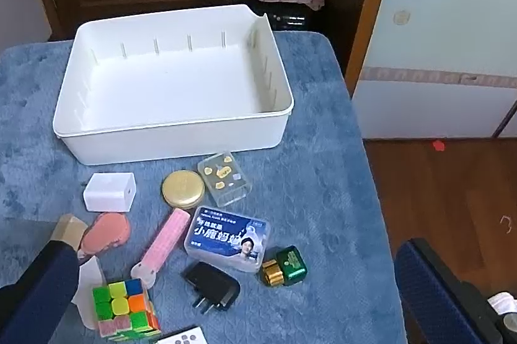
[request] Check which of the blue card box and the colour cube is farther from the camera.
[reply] The blue card box is farther.
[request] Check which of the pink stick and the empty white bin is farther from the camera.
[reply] The empty white bin is farther.
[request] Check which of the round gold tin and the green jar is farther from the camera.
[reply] The round gold tin is farther.
